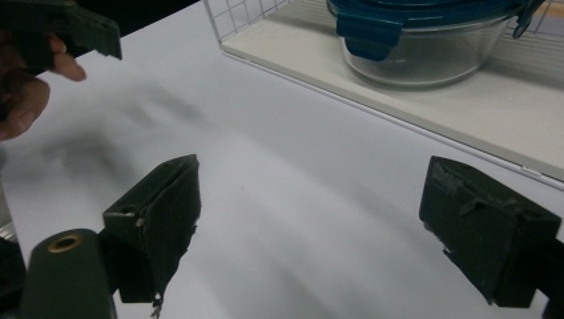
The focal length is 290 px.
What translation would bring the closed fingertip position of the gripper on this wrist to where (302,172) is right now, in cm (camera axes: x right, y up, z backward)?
(0.7, -0.3, -10.8)

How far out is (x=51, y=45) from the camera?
20.8cm

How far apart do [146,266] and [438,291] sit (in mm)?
149

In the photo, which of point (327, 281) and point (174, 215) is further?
point (327, 281)

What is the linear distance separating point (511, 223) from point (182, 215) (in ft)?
0.261

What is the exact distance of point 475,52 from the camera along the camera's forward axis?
217 mm

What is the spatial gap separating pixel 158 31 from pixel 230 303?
0.449 meters

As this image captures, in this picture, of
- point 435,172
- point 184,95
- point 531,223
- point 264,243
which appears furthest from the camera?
point 184,95

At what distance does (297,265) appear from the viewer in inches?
6.81

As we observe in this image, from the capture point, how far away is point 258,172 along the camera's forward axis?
22.8 cm

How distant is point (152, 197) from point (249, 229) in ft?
0.435

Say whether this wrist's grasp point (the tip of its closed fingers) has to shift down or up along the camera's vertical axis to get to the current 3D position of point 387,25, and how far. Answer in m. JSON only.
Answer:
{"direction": "up", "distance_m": 0.093}

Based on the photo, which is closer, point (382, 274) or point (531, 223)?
point (531, 223)

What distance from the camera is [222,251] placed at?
0.614ft

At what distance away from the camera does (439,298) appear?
0.489ft

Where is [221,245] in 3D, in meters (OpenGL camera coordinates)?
(-0.039, -0.057, -0.190)

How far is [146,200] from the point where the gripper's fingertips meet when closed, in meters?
0.061

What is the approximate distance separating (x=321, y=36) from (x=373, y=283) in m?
0.271

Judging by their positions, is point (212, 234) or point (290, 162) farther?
point (290, 162)

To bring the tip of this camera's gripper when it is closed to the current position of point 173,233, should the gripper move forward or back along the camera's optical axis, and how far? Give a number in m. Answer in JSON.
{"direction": "back", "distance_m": 0.037}

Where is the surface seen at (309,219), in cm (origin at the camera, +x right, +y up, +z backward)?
(1.8, -4.0, -19.2)

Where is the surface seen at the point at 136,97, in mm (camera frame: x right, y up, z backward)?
(-170, 72, -337)

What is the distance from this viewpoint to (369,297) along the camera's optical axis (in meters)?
0.155

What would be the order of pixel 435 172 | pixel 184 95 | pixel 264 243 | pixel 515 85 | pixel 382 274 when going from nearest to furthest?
pixel 435 172 → pixel 382 274 → pixel 264 243 → pixel 515 85 → pixel 184 95

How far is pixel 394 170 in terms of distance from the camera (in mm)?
207

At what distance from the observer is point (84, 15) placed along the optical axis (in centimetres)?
19.1

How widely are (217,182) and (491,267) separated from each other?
188 mm
